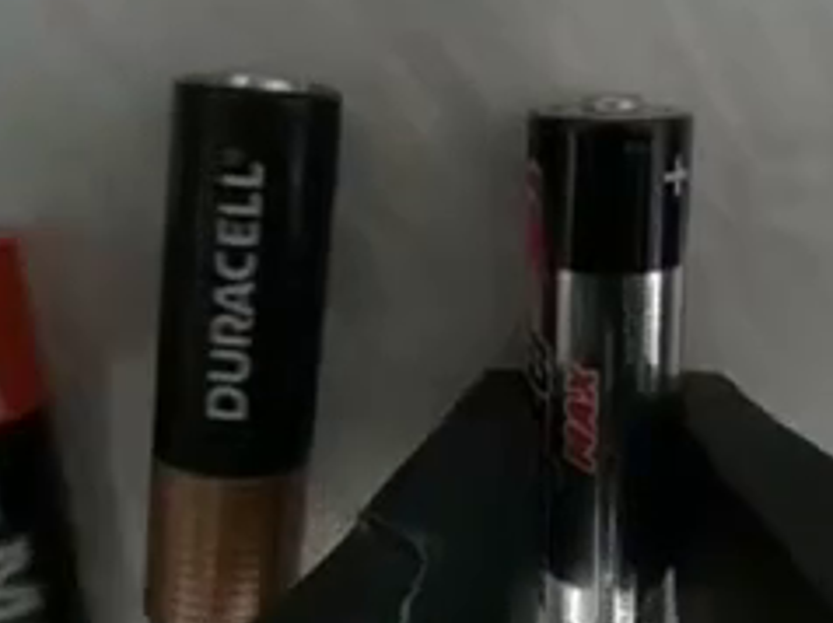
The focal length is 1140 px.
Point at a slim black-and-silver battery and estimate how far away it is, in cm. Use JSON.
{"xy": [607, 295], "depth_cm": 9.2}
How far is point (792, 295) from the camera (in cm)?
11.2
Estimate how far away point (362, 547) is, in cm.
6.8
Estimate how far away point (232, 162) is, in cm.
9.4
